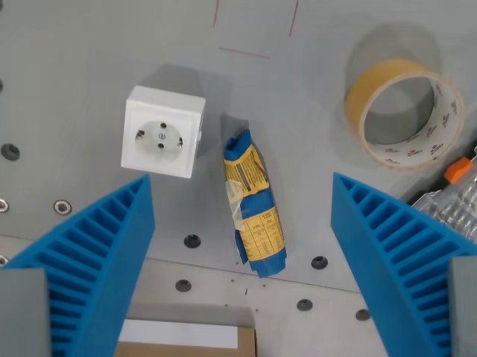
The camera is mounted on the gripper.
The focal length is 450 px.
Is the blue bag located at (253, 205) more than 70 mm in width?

No

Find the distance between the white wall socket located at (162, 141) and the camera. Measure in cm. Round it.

39 cm or so.

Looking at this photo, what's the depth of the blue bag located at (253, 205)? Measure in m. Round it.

Close to 0.43 m.

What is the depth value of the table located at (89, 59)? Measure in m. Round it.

It's 0.39 m away.

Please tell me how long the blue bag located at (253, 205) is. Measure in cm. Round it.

Maybe 15 cm.

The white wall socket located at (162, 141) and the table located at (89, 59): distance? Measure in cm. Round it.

They're about 9 cm apart.

